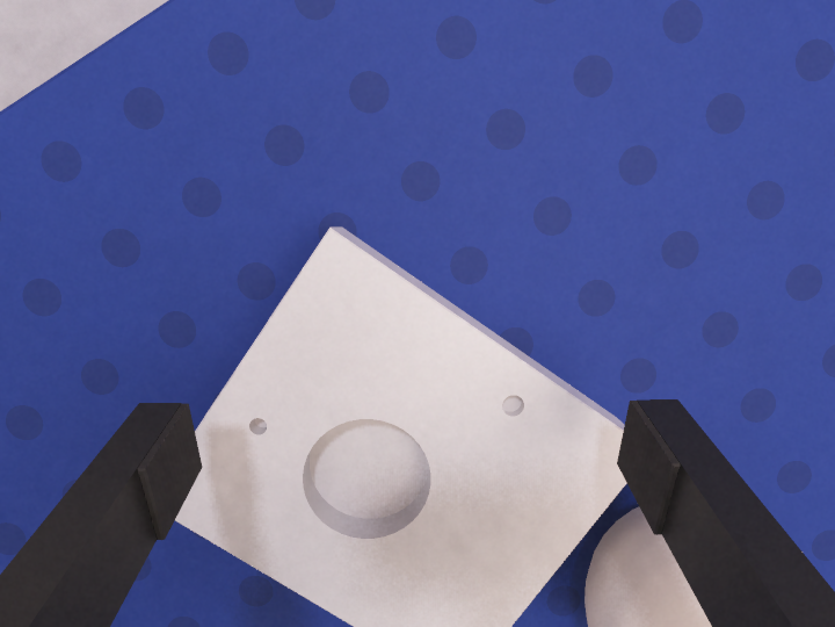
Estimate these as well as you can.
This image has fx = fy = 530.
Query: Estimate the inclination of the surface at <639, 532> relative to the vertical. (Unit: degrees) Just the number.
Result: 2
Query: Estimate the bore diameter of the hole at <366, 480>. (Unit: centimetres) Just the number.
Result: 3.7
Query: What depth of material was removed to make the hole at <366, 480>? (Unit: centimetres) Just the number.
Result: 1.1
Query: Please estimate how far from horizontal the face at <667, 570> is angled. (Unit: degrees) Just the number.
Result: 65
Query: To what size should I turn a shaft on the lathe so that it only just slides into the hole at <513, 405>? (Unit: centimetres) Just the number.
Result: 0.6
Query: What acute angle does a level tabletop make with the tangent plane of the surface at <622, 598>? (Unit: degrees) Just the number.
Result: 77
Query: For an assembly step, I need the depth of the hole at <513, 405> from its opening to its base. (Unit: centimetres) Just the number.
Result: 0.4
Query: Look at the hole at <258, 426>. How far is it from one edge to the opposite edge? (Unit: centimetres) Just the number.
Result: 0.5
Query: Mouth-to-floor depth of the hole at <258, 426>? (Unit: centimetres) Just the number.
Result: 0.5
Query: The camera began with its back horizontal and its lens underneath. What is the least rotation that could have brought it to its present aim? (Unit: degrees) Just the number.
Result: 10
